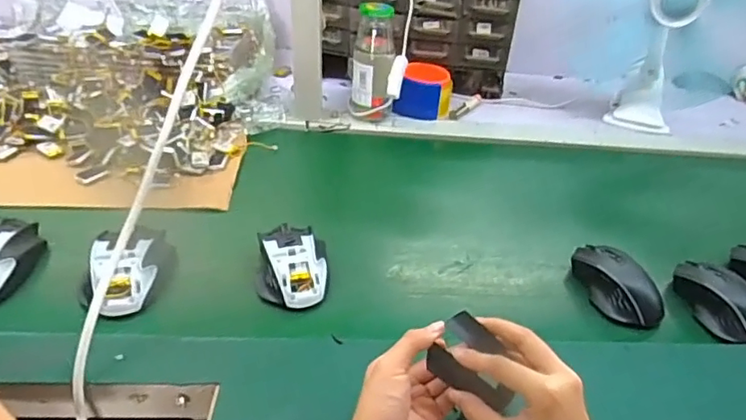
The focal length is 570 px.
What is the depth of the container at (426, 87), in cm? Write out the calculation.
Edge pixels: (392, 104), (450, 104)
True span ≈ 9.3 cm
Apparent span = 450 − 392 = 58 px
Distance from the camera = focal length × true span ÷ apparent span = 570 × 9.3 ÷ 58 = 91.4 cm
